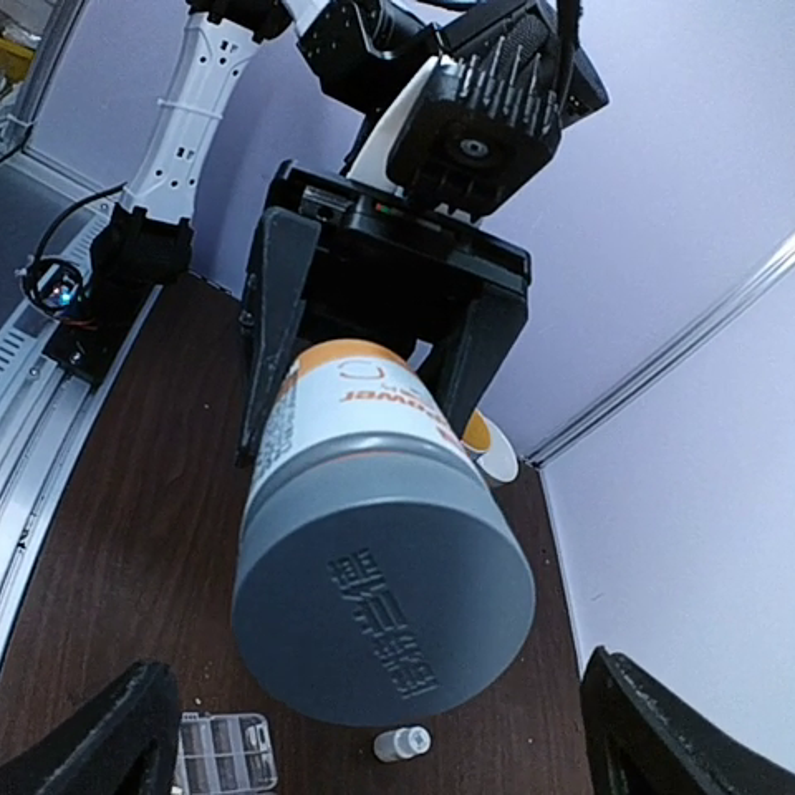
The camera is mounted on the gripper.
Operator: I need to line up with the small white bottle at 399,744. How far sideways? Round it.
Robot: right: 2cm
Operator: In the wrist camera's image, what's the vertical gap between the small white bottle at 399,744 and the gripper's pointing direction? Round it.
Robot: down: 37cm
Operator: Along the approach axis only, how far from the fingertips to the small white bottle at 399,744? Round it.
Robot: roughly 21cm
